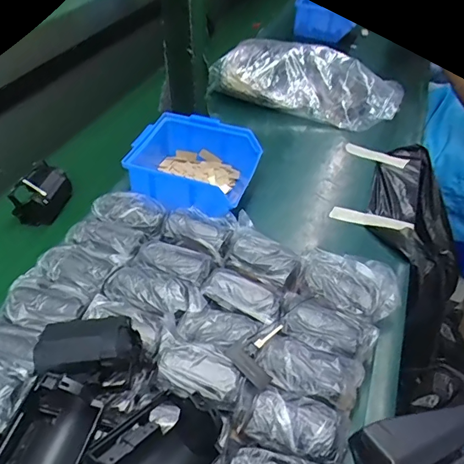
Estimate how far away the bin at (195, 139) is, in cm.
52.4
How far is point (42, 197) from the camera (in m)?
0.49
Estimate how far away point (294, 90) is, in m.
0.65
